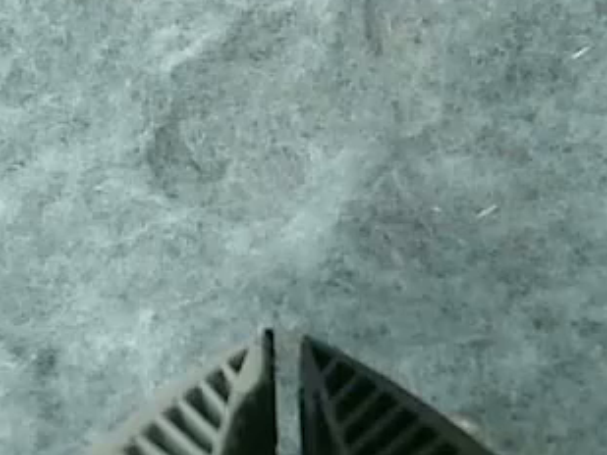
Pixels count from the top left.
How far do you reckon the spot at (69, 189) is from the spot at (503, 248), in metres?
0.073 m
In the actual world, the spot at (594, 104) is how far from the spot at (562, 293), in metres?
Just about 0.031 m.
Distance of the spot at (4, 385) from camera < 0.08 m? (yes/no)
no
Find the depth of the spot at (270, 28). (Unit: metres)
The spot at (270, 28) sits about 0.153 m away.
